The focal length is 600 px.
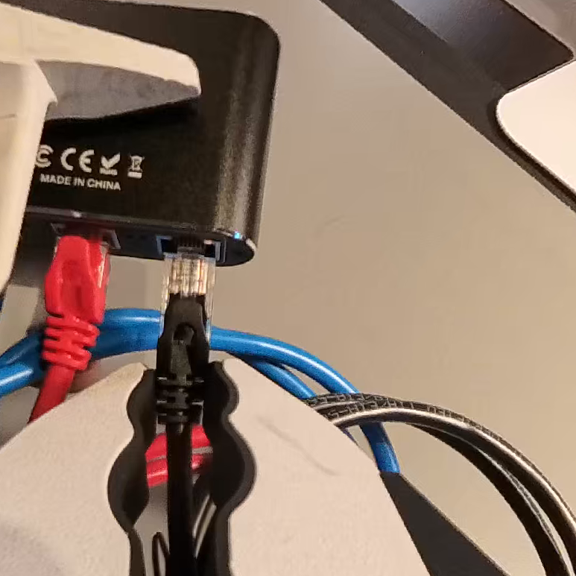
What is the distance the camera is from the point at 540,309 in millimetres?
292

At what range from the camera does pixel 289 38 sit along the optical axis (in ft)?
1.21

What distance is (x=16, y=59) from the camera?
111 millimetres

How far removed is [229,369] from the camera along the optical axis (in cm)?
11.7

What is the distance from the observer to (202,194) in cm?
13.1

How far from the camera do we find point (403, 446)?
222 millimetres

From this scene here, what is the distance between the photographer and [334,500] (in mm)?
87

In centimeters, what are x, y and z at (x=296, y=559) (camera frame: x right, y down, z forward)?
(0.1, 3.6, 7.5)

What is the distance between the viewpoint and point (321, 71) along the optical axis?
0.36 m

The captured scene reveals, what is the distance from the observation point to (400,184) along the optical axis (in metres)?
0.32
